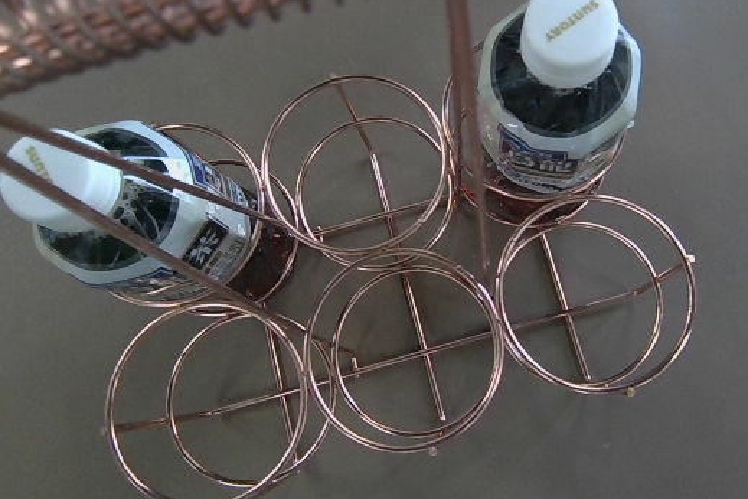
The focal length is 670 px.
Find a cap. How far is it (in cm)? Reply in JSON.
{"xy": [568, 39], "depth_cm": 21.2}
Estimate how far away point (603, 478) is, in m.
0.379
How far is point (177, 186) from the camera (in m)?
0.232
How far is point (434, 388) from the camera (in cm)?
39.1
